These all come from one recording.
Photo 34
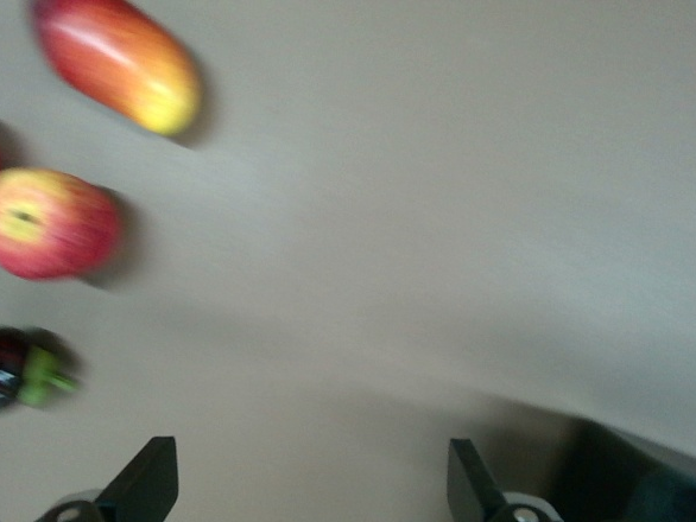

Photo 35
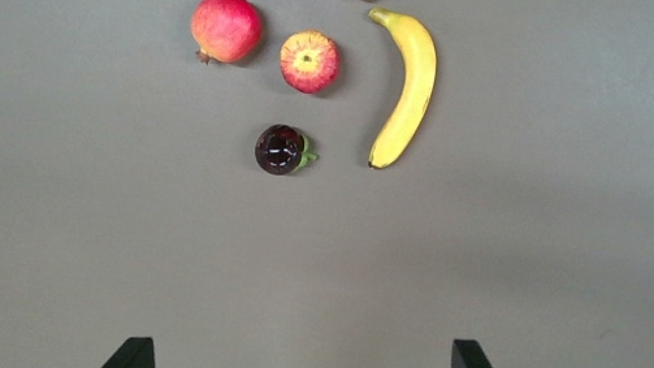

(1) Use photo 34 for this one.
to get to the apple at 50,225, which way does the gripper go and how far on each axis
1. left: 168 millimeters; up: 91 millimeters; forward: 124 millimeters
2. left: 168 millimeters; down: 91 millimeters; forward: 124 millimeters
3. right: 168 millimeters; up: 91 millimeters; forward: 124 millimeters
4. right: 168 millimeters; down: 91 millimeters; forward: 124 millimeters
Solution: 1
